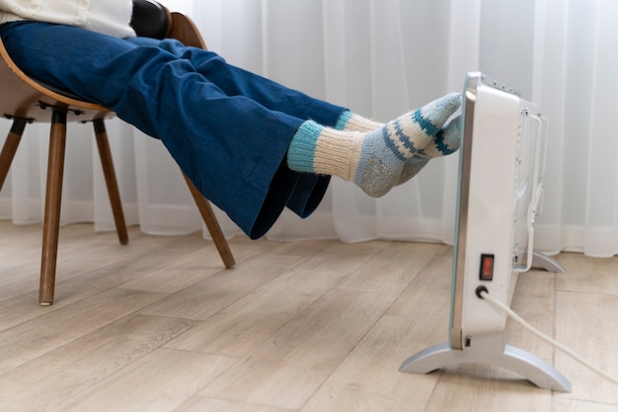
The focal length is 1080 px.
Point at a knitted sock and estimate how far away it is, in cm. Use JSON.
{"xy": [370, 146], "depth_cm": 184.8}
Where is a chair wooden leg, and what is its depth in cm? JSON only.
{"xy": [52, 209], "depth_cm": 220.0}
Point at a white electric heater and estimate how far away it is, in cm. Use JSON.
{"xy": [495, 232], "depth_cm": 167.9}
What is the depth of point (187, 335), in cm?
198.2
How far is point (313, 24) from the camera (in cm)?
291.0
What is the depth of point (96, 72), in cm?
206.2
